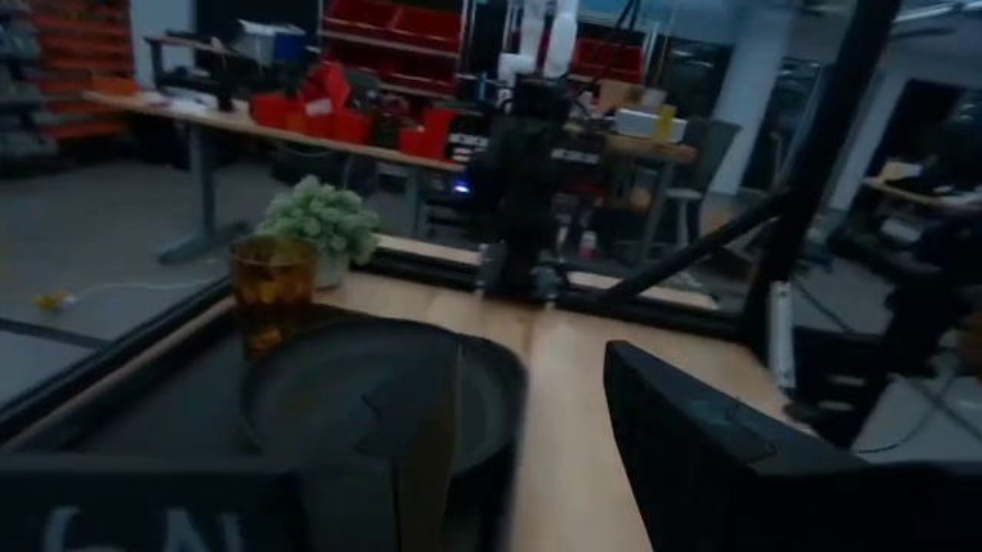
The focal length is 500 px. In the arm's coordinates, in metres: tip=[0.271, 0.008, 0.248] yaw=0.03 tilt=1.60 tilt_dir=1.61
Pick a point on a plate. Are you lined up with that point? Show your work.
Plate: pixel (315, 390)
Where the gripper would land if lowered straight down: below the image
Offset right in the image ≈ -0.146 m
Offset up in the image ≈ 0.322 m
Image right, in the arm's axes = (cos(yaw), sin(yaw)) = (cos(0.03), sin(0.03)) = (1.000, 0.030)
Image up, in the arm's axes = (-sin(yaw), cos(yaw)) = (-0.030, 1.000)
Move = offset right * image right + offset up * image up = -0.146 * (1.000, 0.030) + 0.322 * (-0.030, 1.000) = (-0.156, 0.318) m
New position = tip + move = (0.271, 0.008) + (-0.156, 0.318) = (0.115, 0.326) m
Distance to move = sqrt((-0.156)^2 + 0.318^2) = 0.354 m
Lined up (within 0.02 m)? 0.354 >= 0.02, so no
